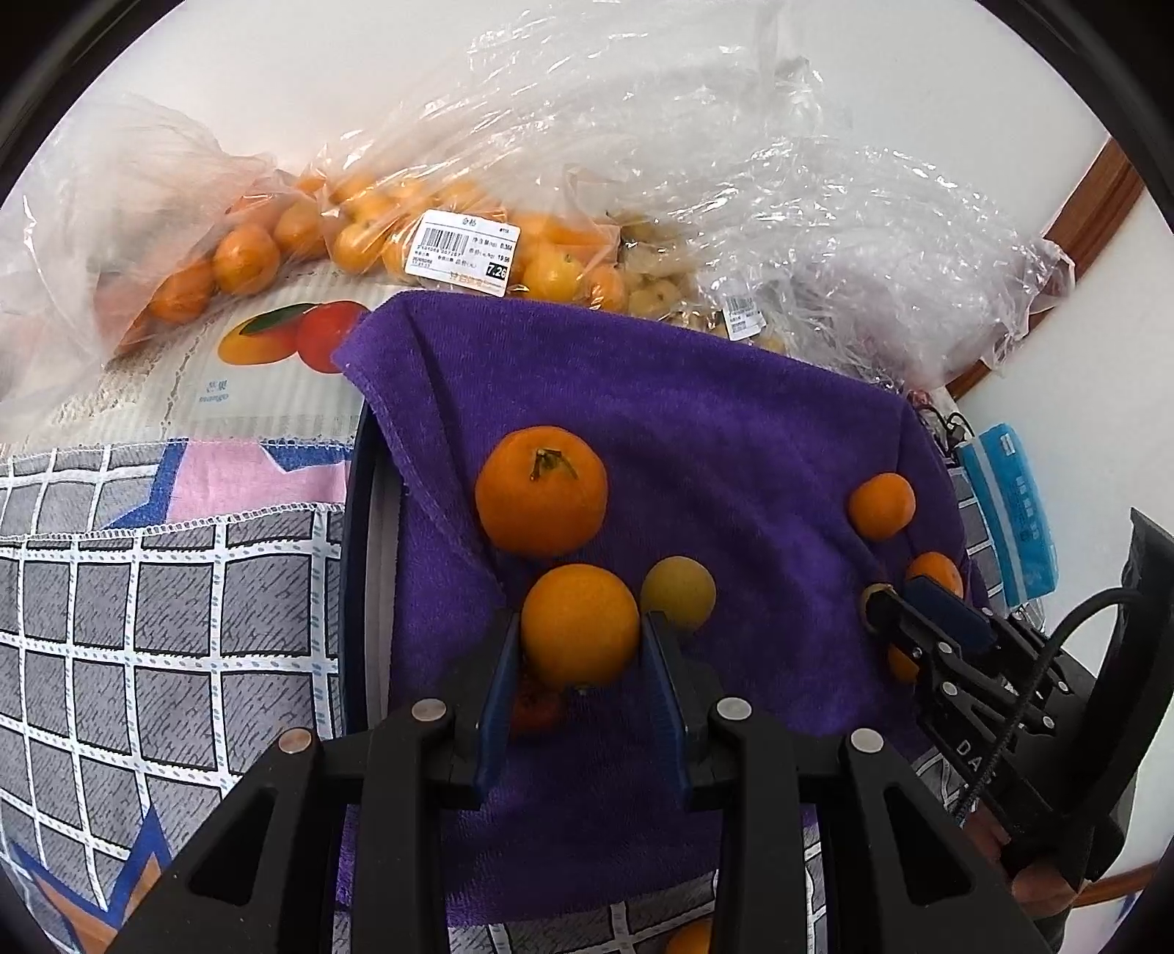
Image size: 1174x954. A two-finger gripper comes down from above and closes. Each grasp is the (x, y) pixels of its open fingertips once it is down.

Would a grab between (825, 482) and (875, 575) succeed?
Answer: No

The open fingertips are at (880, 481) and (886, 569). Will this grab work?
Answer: Yes

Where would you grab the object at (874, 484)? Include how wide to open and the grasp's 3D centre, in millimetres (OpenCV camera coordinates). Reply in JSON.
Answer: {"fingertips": [[848, 472], [895, 557]], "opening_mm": 55, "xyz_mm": [160, 2, 210]}

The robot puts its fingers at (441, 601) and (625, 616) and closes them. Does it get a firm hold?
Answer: No

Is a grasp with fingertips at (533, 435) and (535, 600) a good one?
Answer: Yes

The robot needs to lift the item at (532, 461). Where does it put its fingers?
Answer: [[450, 475], [623, 546]]

